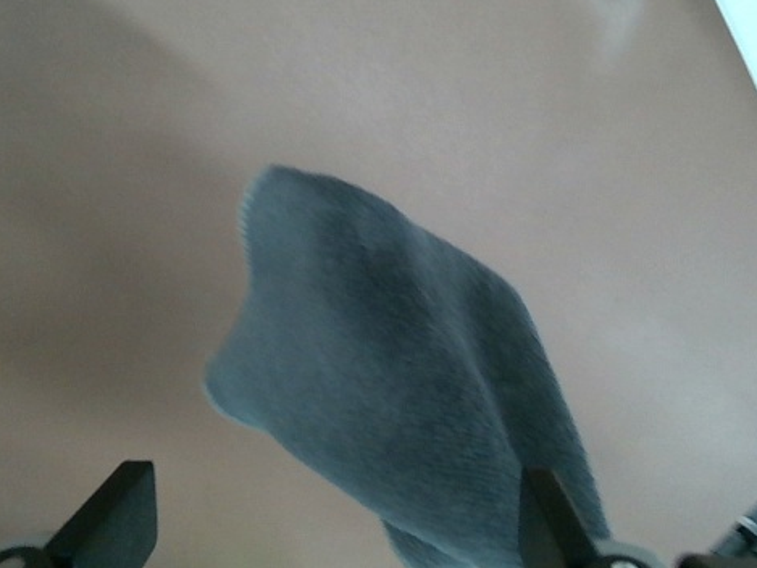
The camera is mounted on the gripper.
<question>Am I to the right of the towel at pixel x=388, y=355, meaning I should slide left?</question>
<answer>Nope</answer>
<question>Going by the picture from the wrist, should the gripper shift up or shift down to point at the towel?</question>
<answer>To face the towel head-on, the arm should shift in its camera frame up.</answer>
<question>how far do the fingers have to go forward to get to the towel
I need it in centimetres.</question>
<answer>Looking down the gripper's axis, the fingertips are behind the towel by 2.2 cm.</answer>
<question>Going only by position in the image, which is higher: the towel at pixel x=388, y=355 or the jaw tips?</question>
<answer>In the image, the towel at pixel x=388, y=355 appears higher than the jaw tips.</answer>
